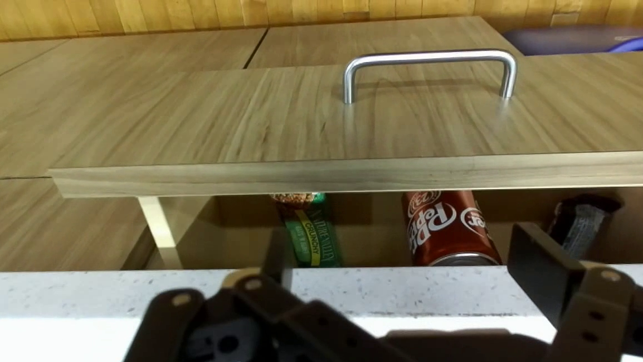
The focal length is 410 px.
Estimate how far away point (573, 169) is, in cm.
20.7
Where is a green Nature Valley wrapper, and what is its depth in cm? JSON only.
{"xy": [312, 237], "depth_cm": 35.3}
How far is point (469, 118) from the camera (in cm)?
23.7
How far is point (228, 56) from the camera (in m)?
0.718
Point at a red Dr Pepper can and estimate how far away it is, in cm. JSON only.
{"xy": [448, 229], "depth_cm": 27.2}
